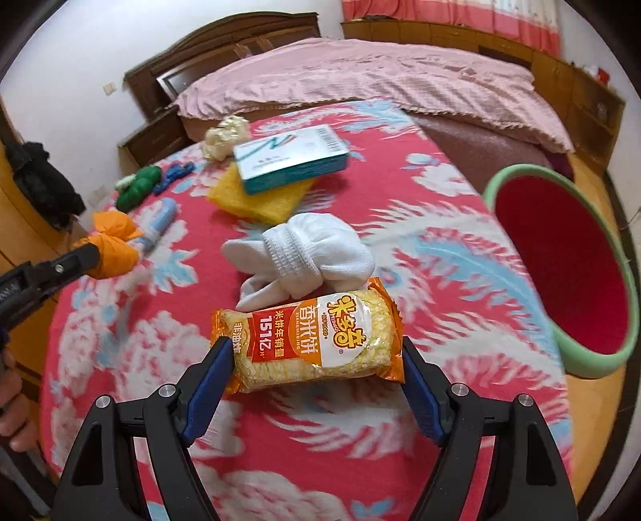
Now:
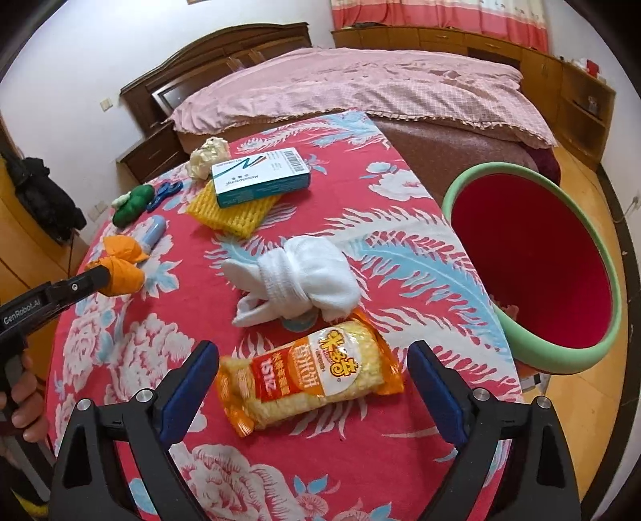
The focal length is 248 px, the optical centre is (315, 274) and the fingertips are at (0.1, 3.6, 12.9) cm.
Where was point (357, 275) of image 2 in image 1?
[415, 274]
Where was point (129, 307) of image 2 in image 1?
[135, 303]
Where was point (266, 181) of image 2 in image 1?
[299, 163]
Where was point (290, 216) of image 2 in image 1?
[329, 204]
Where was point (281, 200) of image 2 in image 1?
[317, 186]
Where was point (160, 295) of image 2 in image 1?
[173, 290]
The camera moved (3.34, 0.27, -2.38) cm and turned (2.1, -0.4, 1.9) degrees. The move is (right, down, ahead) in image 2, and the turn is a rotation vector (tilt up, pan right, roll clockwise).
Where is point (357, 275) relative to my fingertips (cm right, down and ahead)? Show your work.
Match in image 1: (415, 274)
Lens distortion: too large to triangulate
Depth ≈ 16.4 cm
Right of the camera = (x - centre x) * depth / focal length = (357 - 315) * 16.4 / 248 = 2.8 cm
Down from the camera = (y - centre y) * depth / focal length = (275 - 274) * 16.4 / 248 = 0.1 cm
Offset = (right, down, depth) - fingertips = (2.8, 0.1, 16.4) - (0.1, 3.6, 12.9) = (2.7, -3.5, 3.5) cm
Would closing now pinch that exact spot? no
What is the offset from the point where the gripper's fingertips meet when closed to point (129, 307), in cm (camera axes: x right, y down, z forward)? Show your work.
Match in image 1: (135, 303)
Lens distortion: too large to triangulate
Depth ≈ 20.6 cm
Right of the camera ≈ -19.6 cm
Down from the camera ≈ 3.5 cm
Offset = (right, down, depth) - fingertips = (-19.6, 3.5, 20.6) - (0.1, 3.6, 12.9) = (-19.7, -0.1, 7.7) cm
Would closing now pinch that exact spot? no
